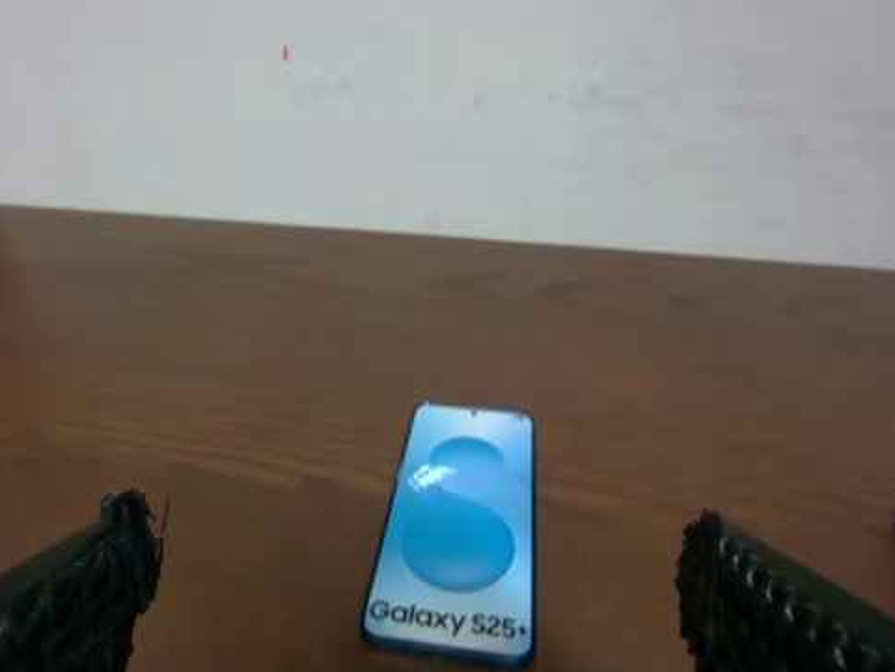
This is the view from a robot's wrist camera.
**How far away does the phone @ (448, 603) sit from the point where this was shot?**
~263 mm

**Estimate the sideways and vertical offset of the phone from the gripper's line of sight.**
right: 14 mm / down: 148 mm

